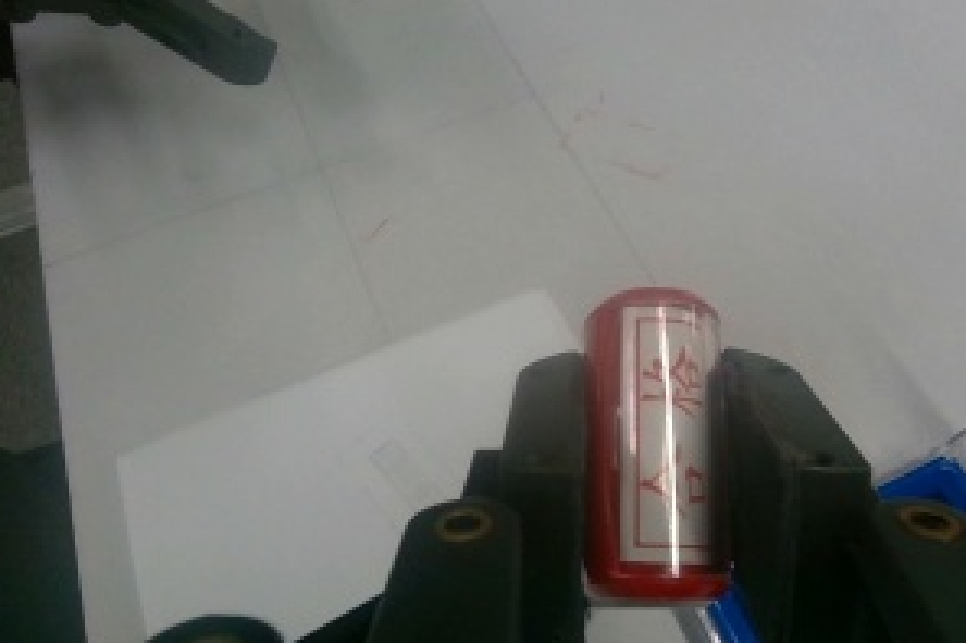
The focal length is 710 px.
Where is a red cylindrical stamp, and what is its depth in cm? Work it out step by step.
Pixel: (654, 507)
Edges: (657, 288), (657, 598)
Size in the image = 598 - 288 = 310 px
Physical size ≈ 4.0 cm
Depth = focal length × physical size / size in the image = 710 × 4.0 / 310 = 9.2 cm
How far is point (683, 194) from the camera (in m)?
0.268
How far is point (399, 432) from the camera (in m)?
0.223
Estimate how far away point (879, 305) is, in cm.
24.3
